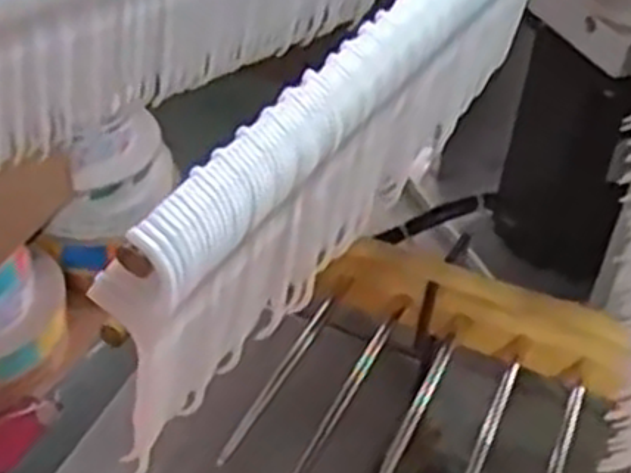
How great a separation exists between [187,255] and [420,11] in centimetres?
10.6

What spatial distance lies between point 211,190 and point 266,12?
165 millimetres

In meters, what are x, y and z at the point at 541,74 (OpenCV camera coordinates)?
(0.132, -0.095, 0.587)

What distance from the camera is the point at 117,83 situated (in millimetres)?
307

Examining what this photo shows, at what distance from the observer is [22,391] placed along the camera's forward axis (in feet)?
5.723

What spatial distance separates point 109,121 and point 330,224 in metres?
0.099

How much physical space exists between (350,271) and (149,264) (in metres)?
0.292

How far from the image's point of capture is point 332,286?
47.1 cm

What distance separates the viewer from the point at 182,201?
0.601 feet

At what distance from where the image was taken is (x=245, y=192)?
0.196 meters

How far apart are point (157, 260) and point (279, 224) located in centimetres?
4.8

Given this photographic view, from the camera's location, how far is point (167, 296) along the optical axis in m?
0.184

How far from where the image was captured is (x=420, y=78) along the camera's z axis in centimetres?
26.8

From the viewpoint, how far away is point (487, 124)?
710 millimetres

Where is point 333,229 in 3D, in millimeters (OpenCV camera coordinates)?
(5, -2, 261)

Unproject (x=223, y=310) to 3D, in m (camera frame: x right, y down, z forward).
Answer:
(-0.020, 0.016, 0.219)

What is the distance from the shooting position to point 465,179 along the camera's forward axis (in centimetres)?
72.4
